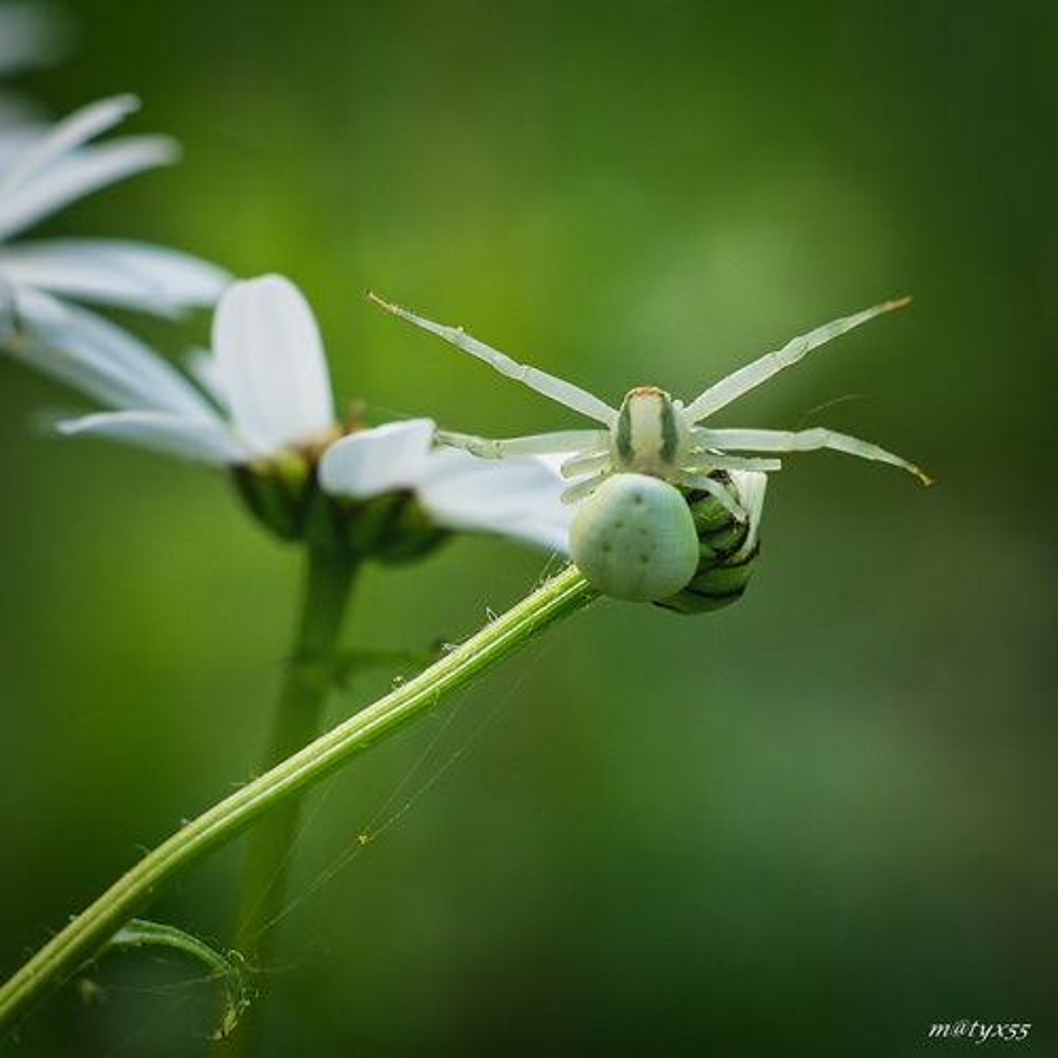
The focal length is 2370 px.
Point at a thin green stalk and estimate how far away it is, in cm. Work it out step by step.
Location: (280, 748)
Edge pixels: (233, 1056), (331, 549)
Span in pixels = sqrt((331 - 233)**2 + (1056 - 549)**2) = 516 px
Actual span ~ 2.5 cm
Depth = focal length * actual span / span in pixels = 2370 * 2.5 / 516 = 11.5 cm
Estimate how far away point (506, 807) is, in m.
0.170
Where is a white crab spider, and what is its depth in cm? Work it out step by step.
Location: (652, 458)
Edge pixels: (441, 441), (915, 466)
Span in pixels = sqrt((915 - 441)**2 + (466 - 441)**2) = 475 px
Actual span ~ 2.0 cm
Depth = focal length * actual span / span in pixels = 2370 * 2.0 / 475 = 10.0 cm
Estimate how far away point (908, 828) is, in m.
0.171
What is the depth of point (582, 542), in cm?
9.2
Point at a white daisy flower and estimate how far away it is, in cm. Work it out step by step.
Location: (284, 415)
Edge pixels: (34, 331), (568, 513)
Span in pixels = sqrt((568 - 34)**2 + (513 - 331)**2) = 564 px
Actual span ~ 3.0 cm
Depth = focal length * actual span / span in pixels = 2370 * 3.0 / 564 = 12.6 cm
